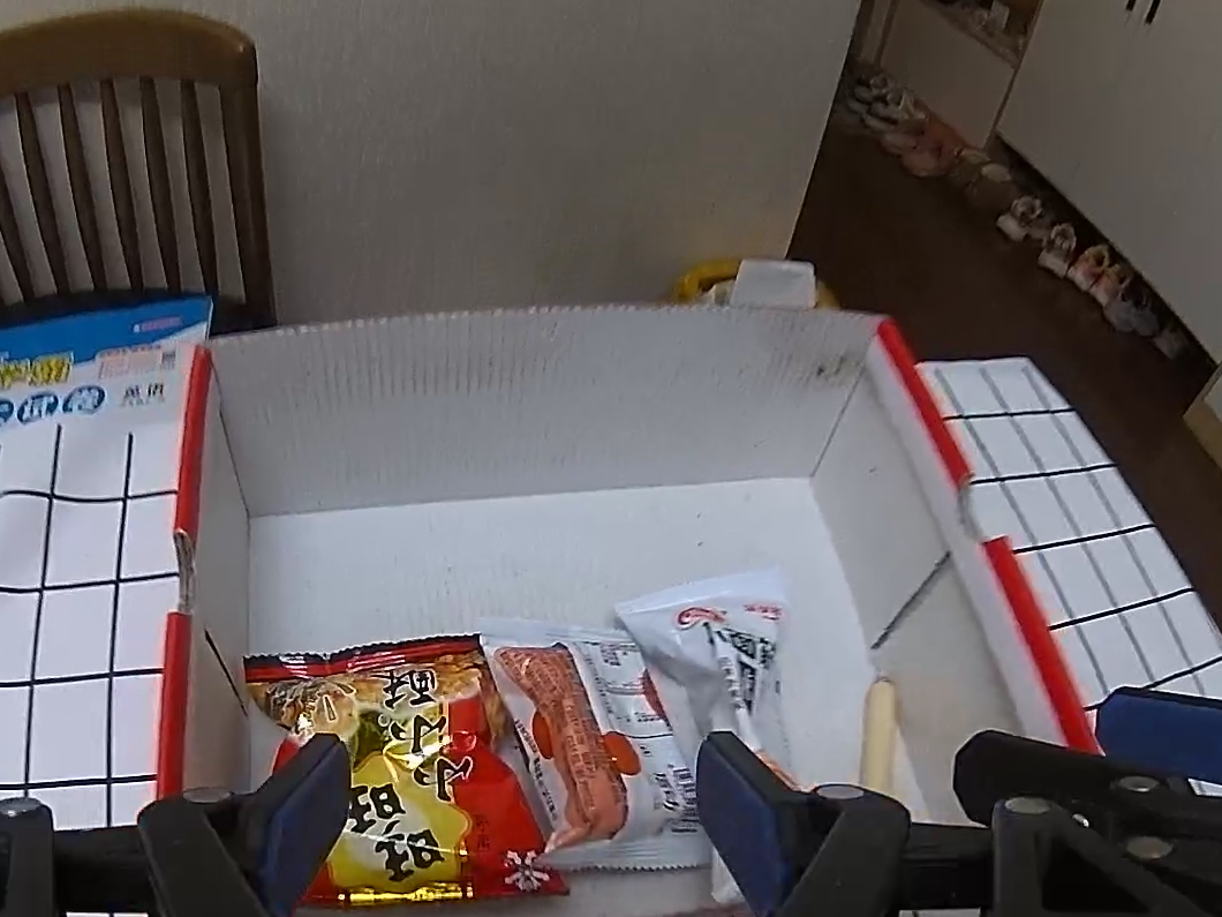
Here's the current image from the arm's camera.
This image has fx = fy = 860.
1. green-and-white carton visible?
no
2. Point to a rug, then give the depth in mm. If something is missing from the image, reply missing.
missing
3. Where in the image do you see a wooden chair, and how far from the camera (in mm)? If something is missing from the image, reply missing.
x=97, y=158, 839 millimeters
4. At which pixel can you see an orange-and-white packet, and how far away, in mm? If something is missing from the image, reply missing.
x=593, y=746, 279 millimeters
